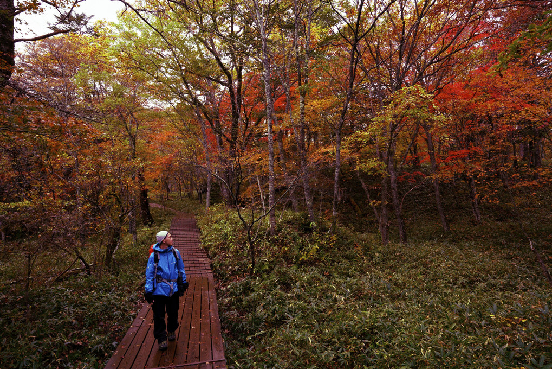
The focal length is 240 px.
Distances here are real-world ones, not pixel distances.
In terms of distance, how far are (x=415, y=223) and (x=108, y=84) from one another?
2338cm

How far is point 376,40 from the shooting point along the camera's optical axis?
443 inches

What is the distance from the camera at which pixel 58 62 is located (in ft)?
40.3

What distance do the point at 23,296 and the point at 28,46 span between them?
18.6 metres

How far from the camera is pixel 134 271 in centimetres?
874

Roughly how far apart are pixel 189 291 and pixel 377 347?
4753mm

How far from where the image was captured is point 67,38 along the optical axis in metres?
15.0

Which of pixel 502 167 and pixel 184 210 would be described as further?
pixel 184 210

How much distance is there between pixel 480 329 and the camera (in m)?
4.05

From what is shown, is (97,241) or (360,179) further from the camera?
(360,179)

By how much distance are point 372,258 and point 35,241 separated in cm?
993

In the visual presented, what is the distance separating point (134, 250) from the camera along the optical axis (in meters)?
11.7

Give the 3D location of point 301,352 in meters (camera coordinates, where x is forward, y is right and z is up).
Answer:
(4.27, 0.46, -3.01)

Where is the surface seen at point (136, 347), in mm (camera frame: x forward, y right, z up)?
(4309, -2535, -2943)

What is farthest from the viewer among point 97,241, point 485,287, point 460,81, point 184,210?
point 184,210

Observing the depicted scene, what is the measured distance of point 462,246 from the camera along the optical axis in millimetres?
11648

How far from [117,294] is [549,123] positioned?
16095 mm

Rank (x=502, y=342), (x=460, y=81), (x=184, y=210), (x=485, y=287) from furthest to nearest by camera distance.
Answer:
(x=184, y=210) → (x=460, y=81) → (x=485, y=287) → (x=502, y=342)

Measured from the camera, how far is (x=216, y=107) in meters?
15.6

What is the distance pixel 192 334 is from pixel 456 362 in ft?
14.5

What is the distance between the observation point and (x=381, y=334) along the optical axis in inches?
173

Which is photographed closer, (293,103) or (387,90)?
(387,90)

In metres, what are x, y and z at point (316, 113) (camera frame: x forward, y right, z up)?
(12.13, 2.05, 3.61)
